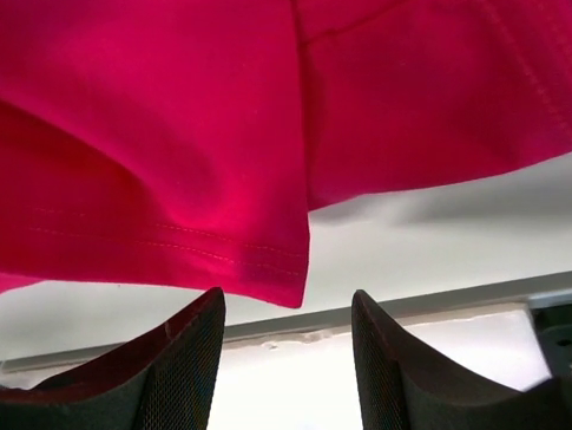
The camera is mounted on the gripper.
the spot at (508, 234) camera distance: 16cm
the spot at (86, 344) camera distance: 31cm
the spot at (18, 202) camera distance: 14cm
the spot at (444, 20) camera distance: 10cm
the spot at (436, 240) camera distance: 17cm
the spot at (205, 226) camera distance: 16cm
